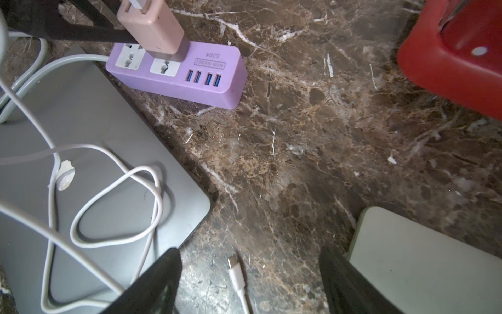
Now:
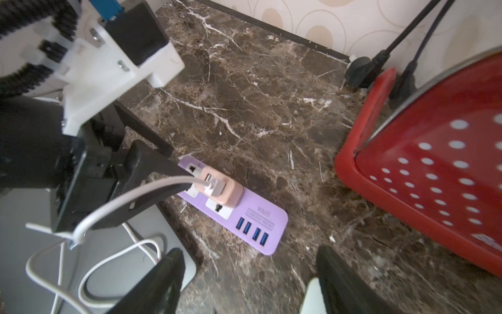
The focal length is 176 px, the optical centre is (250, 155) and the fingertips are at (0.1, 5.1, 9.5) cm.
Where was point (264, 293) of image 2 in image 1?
[299, 230]
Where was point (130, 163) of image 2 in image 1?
out of view
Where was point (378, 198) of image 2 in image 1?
[479, 86]
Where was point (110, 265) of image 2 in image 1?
[104, 204]
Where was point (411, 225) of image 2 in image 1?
out of view
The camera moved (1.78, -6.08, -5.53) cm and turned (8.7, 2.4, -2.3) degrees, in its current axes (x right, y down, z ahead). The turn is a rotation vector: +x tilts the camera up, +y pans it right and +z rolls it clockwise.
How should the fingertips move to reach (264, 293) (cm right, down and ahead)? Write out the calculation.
Match in image 1: (299, 230)
Lens distortion: small, but non-square pixels can throw off triangulation
Depth by eye ≈ 20.0 cm
Right of the camera ≈ 1.6 cm
Down from the camera ≈ 14.7 cm
Offset = (right, down, depth) - fingertips = (1.6, 14.7, 20.0) - (0.1, 5.1, 9.5) = (1.5, 9.6, 10.5) cm
Between the fingers? no
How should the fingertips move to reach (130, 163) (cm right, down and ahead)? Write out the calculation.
Match in image 1: out of view, so can't triangulate
Depth by eye ≈ 12.9 cm
Right of the camera = (x - centre x) × depth / focal length = (130 - 250) × 12.9 / 176 = -8.8 cm
Down from the camera = (y - centre y) × depth / focal length = (163 - 155) × 12.9 / 176 = 0.6 cm
Offset = (right, down, depth) - fingertips = (-8.8, 0.6, 12.9) - (0.1, 5.1, 9.5) = (-8.9, -4.5, 3.4) cm
Between the fingers? no
